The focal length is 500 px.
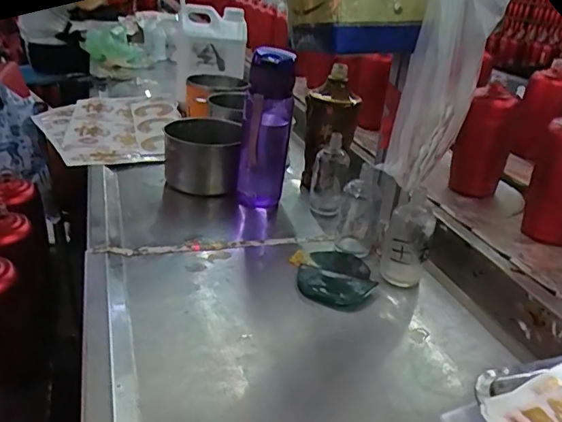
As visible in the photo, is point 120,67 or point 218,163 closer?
point 218,163

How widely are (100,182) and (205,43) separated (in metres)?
0.438

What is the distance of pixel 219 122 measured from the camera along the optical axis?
0.812 metres

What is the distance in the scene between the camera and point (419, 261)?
23.44 inches

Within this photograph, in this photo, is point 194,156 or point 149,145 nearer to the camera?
point 194,156

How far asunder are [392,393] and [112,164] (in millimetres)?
563

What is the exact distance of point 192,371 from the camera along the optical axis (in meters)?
0.446

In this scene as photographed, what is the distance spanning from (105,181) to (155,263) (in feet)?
0.627

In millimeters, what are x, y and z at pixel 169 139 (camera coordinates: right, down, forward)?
(-163, -104, 725)

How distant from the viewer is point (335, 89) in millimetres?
773

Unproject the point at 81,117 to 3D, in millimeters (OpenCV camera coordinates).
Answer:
(-361, -169, 896)

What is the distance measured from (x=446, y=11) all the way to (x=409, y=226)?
23.5 centimetres

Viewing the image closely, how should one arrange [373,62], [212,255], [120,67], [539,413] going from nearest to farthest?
[539,413] < [212,255] < [373,62] < [120,67]

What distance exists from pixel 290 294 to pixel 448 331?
0.178 m

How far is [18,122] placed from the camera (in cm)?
93.8

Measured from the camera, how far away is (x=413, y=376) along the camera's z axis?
18.70 inches

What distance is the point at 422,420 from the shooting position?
427 mm

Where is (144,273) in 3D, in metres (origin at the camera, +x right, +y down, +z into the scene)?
(-0.157, 0.072, 0.570)

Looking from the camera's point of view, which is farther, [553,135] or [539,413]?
[553,135]

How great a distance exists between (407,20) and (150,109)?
0.599 m

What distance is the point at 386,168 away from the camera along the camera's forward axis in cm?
51.3

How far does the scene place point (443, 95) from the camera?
51.3 centimetres

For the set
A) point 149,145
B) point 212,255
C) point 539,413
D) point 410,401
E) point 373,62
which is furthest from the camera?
point 373,62
